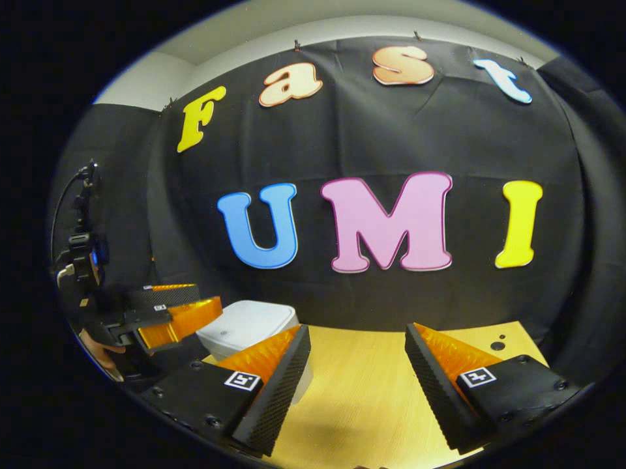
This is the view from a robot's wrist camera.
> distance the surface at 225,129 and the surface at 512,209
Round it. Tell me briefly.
About 99 cm.
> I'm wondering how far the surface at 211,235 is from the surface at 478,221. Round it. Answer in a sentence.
That's roughly 91 cm.
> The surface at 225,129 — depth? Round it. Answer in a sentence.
The camera is 65 cm from the surface at 225,129.
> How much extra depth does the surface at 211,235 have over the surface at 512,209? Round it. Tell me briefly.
39 cm, approximately.
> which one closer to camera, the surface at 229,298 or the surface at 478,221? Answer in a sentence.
The surface at 478,221 sits closer.
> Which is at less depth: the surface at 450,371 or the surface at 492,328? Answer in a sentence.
The surface at 450,371 is nearer the lens.
